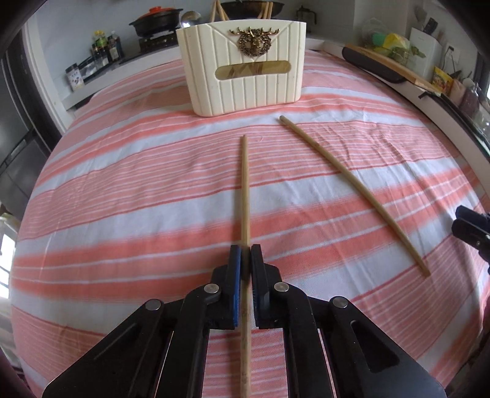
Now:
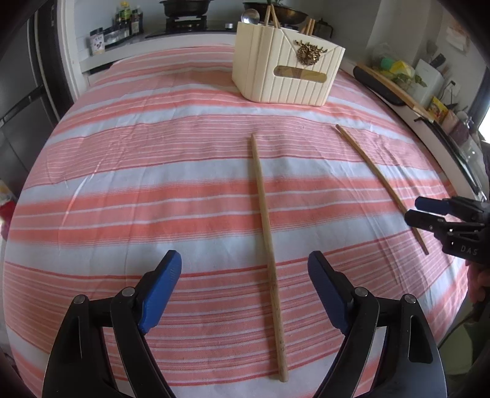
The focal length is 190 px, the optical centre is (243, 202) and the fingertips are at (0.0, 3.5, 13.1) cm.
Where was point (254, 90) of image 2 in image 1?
[201, 103]
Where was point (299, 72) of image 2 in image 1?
[259, 67]
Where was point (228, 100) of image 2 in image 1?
[175, 123]
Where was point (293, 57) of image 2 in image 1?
[234, 51]
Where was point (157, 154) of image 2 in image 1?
[98, 208]
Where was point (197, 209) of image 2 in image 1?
[122, 272]
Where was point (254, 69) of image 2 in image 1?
[193, 79]
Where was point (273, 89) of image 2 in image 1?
[223, 97]
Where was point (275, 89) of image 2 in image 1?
[226, 96]
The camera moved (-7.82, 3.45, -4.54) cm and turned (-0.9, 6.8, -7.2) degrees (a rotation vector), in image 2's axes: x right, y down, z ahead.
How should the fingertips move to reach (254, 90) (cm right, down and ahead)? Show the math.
Same point in image 1: (201, 103)
Lens distortion: too large to triangulate
Depth ~ 25.0 cm
Right of the camera ~ 1.7 cm
Down from the camera ~ -17.0 cm
Offset = (right, down, depth) - fingertips = (1.7, -17.0, 25.0) - (0.0, 3.5, 13.1) = (1.7, -20.5, 11.9) cm
Between the fingers? no
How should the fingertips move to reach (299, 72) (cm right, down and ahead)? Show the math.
Same point in image 1: (259, 67)
Lens distortion: too large to triangulate
Depth ~ 22.8 cm
Right of the camera ~ 8.5 cm
Down from the camera ~ -19.7 cm
Offset = (right, down, depth) - fingertips = (8.5, -19.7, 22.8) - (0.0, 3.5, 13.1) = (8.5, -23.2, 9.7) cm
Between the fingers? no
